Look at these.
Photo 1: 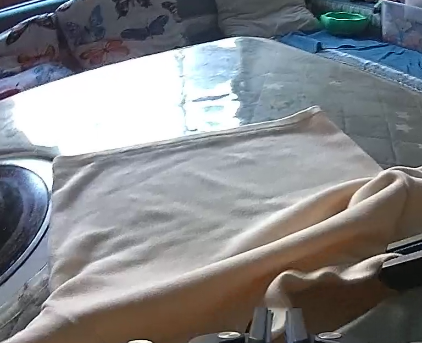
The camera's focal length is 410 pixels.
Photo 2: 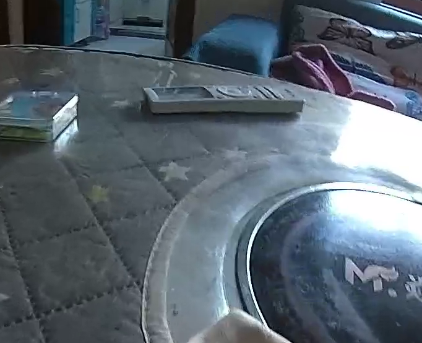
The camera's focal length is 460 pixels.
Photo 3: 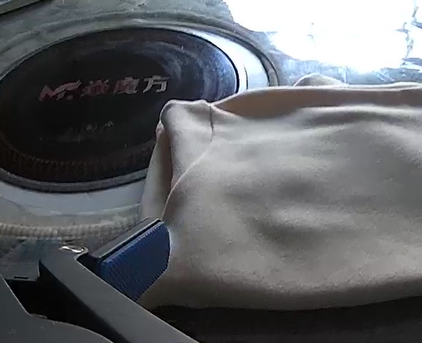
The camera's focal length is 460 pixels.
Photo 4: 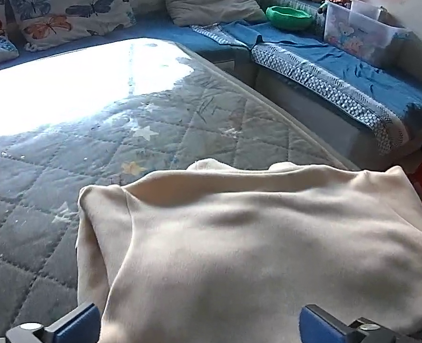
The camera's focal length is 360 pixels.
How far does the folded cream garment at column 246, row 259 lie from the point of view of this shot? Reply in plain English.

It's about 221 mm away.

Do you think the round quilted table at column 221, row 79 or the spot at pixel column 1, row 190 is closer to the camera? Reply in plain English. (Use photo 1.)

The spot at pixel column 1, row 190 is the nearer one.

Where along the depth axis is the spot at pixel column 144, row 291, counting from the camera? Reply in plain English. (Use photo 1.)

It's 204 mm away.

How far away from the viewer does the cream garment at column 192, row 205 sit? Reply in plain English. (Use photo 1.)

Approximately 313 mm.

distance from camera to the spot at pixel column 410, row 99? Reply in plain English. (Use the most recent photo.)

The spot at pixel column 410, row 99 sits about 1370 mm away.

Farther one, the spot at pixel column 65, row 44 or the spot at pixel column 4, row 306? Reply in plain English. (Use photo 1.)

Farther: the spot at pixel column 65, row 44

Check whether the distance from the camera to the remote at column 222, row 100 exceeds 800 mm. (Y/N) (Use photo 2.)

N.

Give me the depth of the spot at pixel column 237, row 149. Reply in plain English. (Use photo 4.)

Looks like 343 mm.

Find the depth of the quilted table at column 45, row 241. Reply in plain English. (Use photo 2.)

I'd say 240 mm.

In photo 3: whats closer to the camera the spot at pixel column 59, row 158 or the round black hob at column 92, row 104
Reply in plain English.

That's the spot at pixel column 59, row 158.

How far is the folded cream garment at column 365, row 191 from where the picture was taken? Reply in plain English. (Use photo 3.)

Around 229 mm.

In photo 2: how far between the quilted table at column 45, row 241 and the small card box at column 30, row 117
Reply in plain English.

Straight line: 143 mm.

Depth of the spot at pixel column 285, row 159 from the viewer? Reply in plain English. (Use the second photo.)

Roughly 365 mm from the viewpoint.

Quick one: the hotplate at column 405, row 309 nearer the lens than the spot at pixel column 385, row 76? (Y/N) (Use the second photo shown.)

Y.

